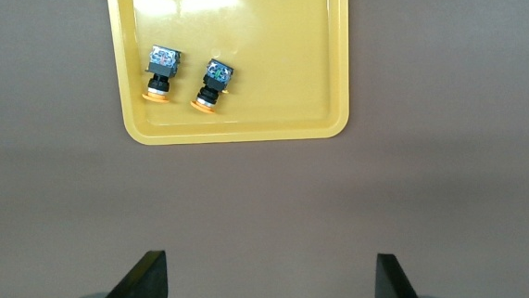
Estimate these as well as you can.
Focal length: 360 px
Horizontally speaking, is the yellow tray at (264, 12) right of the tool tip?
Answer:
no
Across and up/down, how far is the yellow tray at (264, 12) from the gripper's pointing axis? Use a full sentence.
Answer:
The alignment correction needed for the yellow tray at (264, 12) in the gripper frame is 1.4in left and 7.5in up.
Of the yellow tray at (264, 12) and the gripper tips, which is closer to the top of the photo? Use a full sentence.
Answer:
The yellow tray at (264, 12) is closer to the top edge than the gripper tips.
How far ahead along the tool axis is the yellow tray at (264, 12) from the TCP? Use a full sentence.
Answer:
Along the tool axis, the yellow tray at (264, 12) sits beyond the tool tip by 15.4in.
